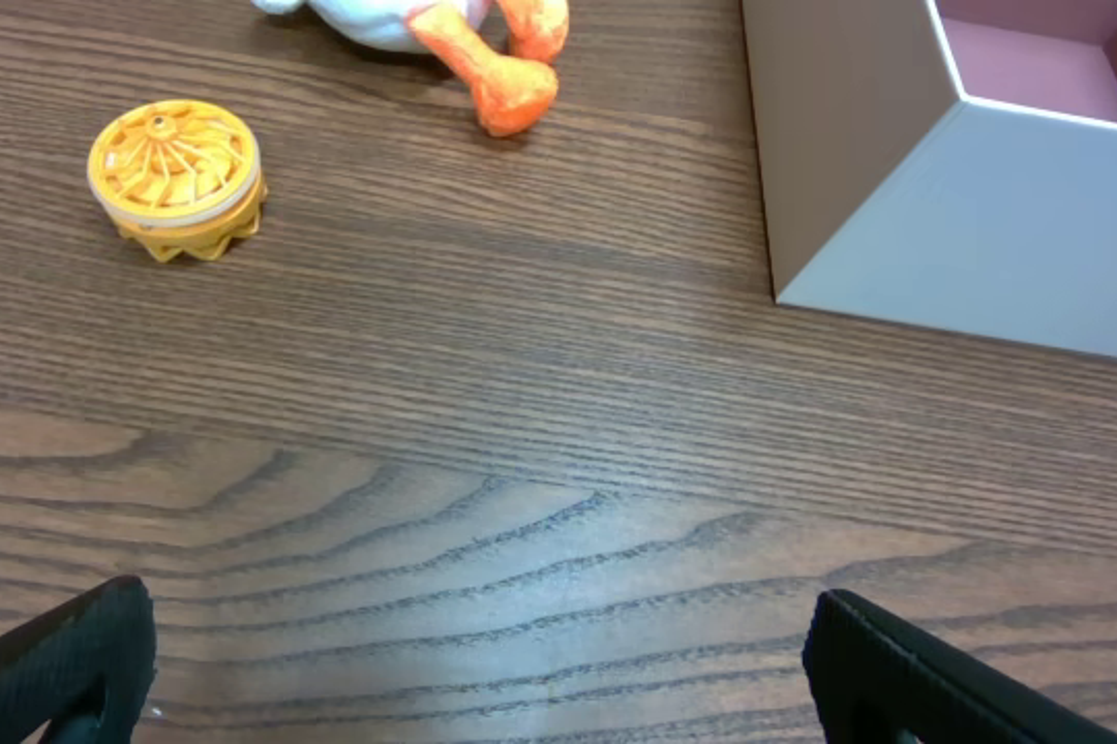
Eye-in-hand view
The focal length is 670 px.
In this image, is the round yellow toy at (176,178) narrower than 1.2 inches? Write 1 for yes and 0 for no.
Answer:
0
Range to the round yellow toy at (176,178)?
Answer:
about 8.0 inches
